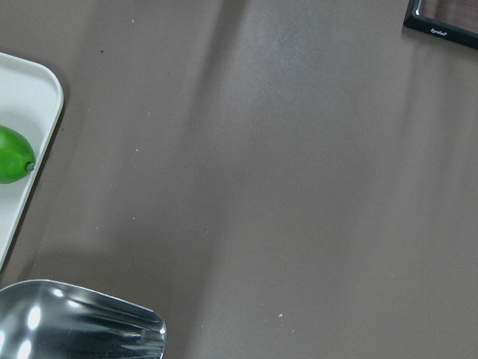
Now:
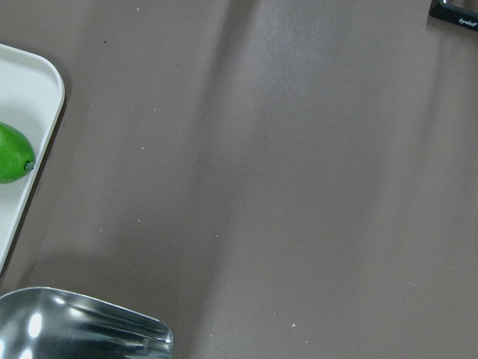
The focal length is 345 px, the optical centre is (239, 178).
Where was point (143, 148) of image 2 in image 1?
[137, 150]
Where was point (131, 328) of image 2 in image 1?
[127, 319]
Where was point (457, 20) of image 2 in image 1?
[429, 30]
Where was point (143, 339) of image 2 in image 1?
[140, 329]
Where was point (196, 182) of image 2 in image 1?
[188, 181]
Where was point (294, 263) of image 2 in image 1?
[281, 257]
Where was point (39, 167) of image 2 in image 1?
[39, 167]
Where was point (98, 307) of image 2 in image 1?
[95, 299]
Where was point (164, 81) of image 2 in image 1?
[158, 87]
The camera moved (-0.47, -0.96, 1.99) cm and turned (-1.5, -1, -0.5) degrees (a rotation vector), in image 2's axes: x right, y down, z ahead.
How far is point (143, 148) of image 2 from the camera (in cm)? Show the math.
Match in image 1: (137, 150)
Lens distortion: small
With the camera's turn undone = (137, 150) rotated by (1.5, 1, 0.5) degrees = (144, 140)
Parallax in y = 140 - 148 = -8 px, too small to triangulate
Depth by eye ~ 31.2 cm
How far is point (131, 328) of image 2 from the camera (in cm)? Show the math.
Match in image 1: (127, 319)
Lens distortion: small
With the camera's turn undone = (127, 319) rotated by (1.5, 1, 0.5) degrees = (134, 307)
Parallax in y = 307 - 328 = -21 px
Pixels from centre = 307 - 178 = 129 px
Depth = (focal length * move down - pixels from centre * move ahead) / parallax = (345 * (-0.96) - 129 * 1.99) / (-21) = (-331.2 - 256.71) / (-21) = -587.91 / (-21) = 28.0 cm
